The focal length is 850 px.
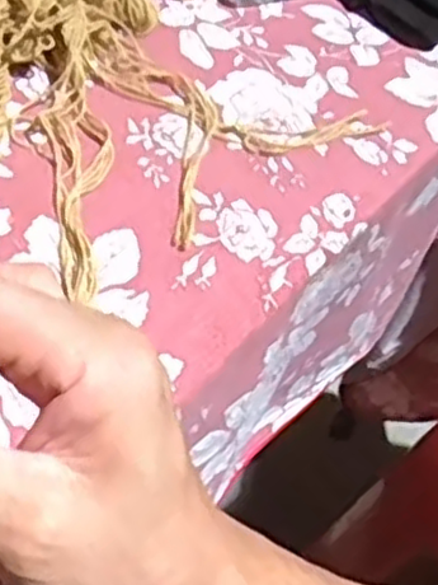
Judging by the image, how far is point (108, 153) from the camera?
464mm

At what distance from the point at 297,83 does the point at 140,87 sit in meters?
0.10

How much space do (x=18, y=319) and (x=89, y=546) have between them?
59mm

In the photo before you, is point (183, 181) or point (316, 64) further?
point (316, 64)

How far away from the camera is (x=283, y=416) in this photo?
633 millimetres

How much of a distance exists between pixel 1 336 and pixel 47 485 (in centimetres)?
3.9

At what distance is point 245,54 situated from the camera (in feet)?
1.74

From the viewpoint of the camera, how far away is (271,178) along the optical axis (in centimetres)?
47.1

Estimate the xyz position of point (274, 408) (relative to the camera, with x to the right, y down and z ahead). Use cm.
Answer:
(4.0, 8.4, 62.6)

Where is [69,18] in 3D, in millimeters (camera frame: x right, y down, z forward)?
(-86, -157, 474)

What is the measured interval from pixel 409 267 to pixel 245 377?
21.7 centimetres

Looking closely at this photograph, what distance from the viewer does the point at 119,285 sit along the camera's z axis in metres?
0.42

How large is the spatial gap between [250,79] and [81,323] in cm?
33.4

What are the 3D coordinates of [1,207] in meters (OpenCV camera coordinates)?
(-0.113, -0.044, 0.435)

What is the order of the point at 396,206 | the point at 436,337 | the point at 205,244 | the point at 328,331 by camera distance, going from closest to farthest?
the point at 205,244 < the point at 396,206 < the point at 328,331 < the point at 436,337

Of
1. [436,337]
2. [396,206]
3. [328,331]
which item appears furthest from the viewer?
[436,337]

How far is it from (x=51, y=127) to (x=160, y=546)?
296mm

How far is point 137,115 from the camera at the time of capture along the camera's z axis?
19.17 inches

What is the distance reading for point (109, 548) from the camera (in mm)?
218

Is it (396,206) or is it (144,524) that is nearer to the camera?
(144,524)

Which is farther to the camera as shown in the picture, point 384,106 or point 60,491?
point 384,106

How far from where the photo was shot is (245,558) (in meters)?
0.26

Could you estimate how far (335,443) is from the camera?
128.8 cm
